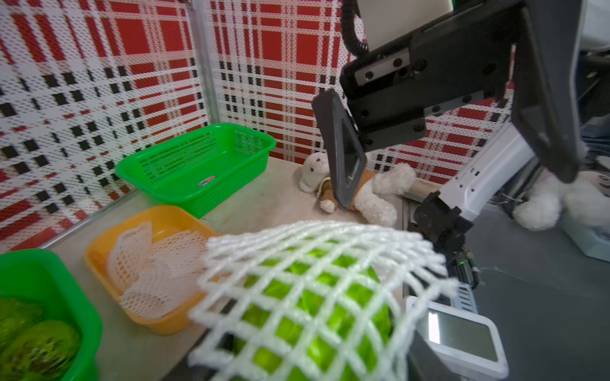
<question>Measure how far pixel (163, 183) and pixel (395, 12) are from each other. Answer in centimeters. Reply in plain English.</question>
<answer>Roughly 68 centimetres in a straight line.</answer>
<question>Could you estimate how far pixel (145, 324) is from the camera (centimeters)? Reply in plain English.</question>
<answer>Estimated at 29 centimetres.</answer>
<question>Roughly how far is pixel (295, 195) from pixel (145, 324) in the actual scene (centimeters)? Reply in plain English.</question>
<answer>About 42 centimetres.</answer>
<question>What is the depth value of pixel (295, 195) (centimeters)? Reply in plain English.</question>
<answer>Its depth is about 63 centimetres.</answer>
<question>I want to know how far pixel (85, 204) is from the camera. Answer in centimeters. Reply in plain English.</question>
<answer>Depth: 54 centimetres.</answer>
